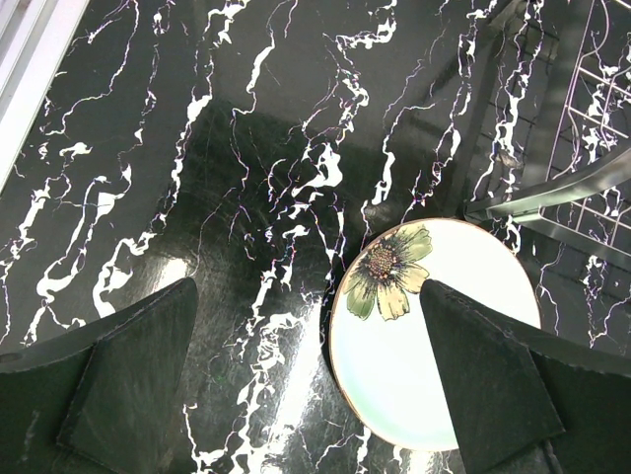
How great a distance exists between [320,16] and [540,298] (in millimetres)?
344

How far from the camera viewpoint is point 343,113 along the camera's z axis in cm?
35.3

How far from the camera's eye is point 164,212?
0.316m

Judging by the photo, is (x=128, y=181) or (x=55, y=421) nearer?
(x=55, y=421)

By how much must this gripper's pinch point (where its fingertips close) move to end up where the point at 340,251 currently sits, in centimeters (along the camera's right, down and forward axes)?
(2.3, -1.0, 19.3)

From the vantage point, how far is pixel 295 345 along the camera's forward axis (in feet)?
1.077

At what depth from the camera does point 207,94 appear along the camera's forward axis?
1.083 ft

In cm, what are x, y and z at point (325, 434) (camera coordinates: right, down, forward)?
(0.8, 16.6, 32.7)

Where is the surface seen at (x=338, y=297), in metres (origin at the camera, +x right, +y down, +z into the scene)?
(0.018, 0.046, 0.314)

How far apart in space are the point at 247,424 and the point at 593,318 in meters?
0.353

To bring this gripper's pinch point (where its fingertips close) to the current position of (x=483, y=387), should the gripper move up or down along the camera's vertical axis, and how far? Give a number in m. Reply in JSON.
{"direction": "down", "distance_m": 0.018}

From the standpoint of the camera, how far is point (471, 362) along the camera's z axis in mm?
104

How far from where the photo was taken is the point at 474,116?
379 mm

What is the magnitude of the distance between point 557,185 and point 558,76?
12.1 centimetres

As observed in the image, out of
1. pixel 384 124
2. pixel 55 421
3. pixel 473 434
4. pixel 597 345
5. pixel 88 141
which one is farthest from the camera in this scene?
pixel 597 345

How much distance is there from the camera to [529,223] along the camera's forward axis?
0.317 m

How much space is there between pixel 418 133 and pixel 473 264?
0.433ft

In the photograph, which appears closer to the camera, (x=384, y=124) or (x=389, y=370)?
(x=389, y=370)

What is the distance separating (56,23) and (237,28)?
0.477 feet

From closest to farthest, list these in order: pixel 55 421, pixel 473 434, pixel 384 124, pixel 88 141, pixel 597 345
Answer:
pixel 55 421, pixel 473 434, pixel 88 141, pixel 384 124, pixel 597 345

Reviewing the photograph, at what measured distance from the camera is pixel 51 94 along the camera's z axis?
0.307 metres

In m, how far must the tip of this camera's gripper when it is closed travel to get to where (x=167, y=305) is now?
0.054

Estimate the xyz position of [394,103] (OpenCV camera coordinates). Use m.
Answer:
(0.074, -0.130, 0.363)

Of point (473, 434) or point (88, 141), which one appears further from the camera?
point (88, 141)

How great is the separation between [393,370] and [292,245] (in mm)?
139

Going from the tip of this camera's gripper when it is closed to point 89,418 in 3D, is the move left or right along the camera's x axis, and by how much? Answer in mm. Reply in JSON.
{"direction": "left", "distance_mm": 44}

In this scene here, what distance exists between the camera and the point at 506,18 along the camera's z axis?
39.5 centimetres
